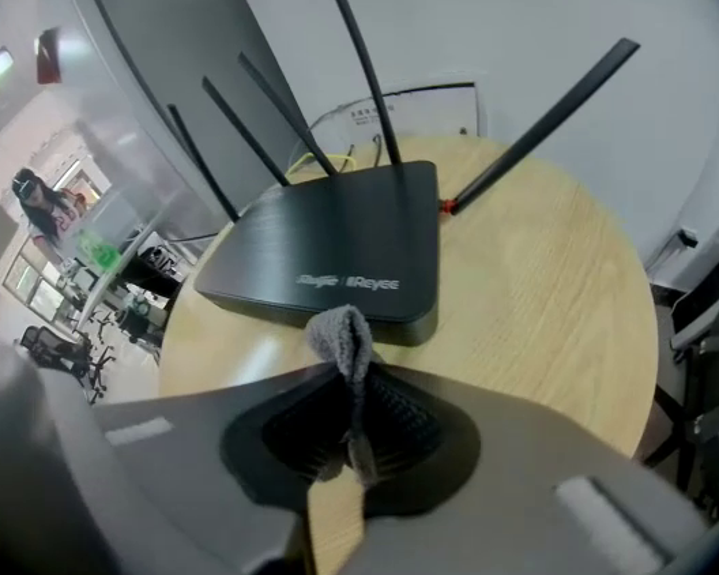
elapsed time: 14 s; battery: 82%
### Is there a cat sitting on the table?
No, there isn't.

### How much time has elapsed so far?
The elapsed time is 14 seconds.

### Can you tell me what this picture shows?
A gripper holds a piece of grey cloth in front of a black router with several antennas on a round wooden table, with a person and office furniture in the background.

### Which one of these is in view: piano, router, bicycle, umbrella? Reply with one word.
Router

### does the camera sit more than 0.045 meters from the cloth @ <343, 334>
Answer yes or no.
Yes

